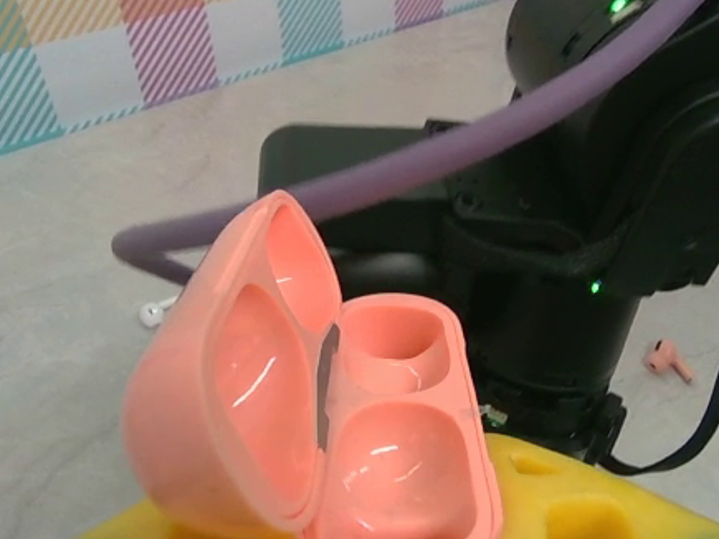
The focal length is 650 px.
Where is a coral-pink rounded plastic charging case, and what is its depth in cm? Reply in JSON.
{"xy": [288, 409], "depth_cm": 7.2}
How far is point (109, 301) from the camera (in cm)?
45.2
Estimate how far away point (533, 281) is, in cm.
18.8
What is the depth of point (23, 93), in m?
0.612
